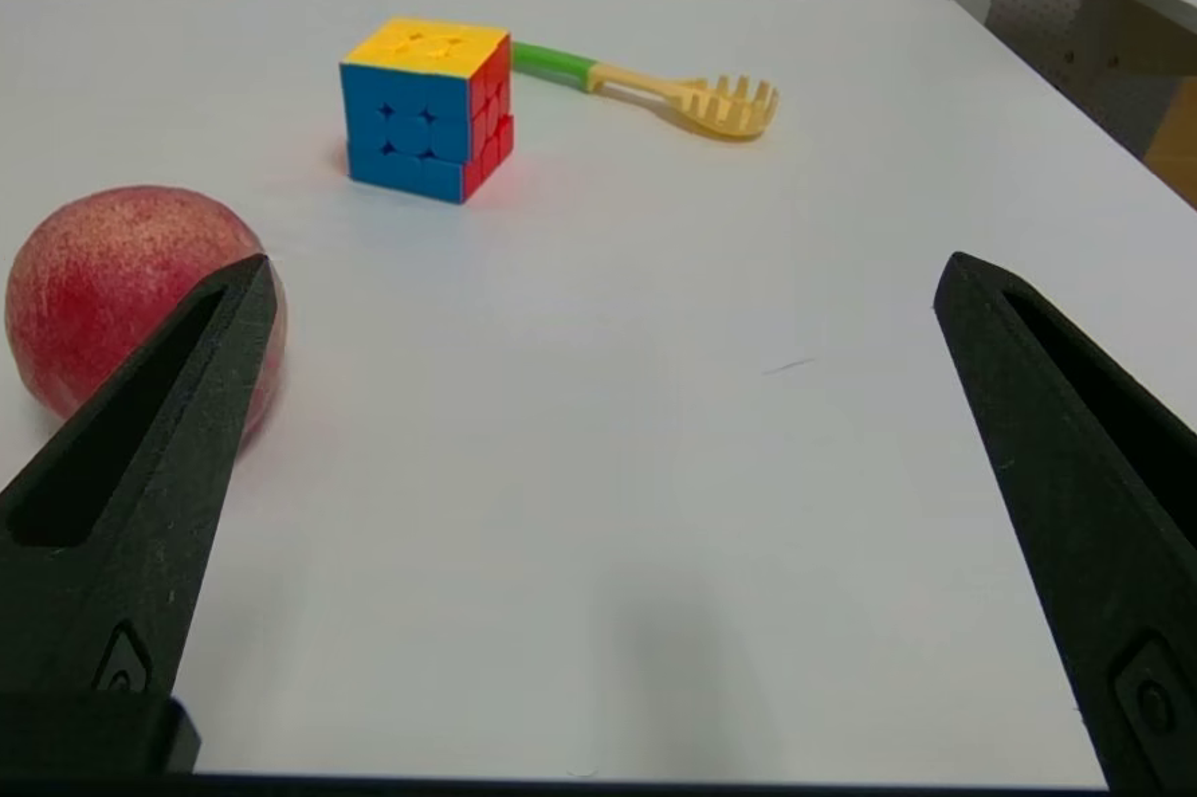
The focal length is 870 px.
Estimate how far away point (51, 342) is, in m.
0.216
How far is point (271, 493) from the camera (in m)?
0.242
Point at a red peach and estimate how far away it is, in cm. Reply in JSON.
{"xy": [125, 293], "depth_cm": 21.5}
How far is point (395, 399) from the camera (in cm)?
27.3
